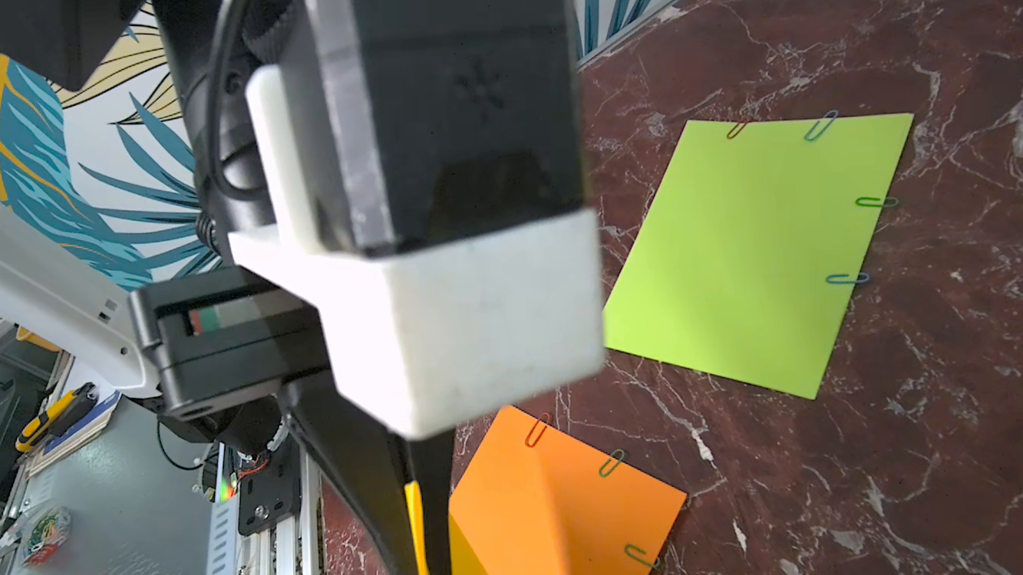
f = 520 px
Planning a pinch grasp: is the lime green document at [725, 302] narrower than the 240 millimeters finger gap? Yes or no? yes
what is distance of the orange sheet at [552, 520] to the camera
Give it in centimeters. around 35.4 centimeters
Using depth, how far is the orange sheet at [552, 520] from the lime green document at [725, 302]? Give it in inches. around 7.4 inches
